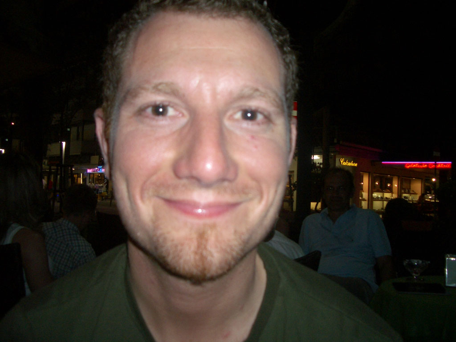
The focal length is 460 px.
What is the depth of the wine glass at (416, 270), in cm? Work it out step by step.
Edge pixels: (403, 263), (429, 263)
Real size ~ 11.7 cm
Size in the image = 429 - 403 = 26 px
Depth = focal length * real size / size in the image = 460 * 11.7 / 26 = 207.0 cm
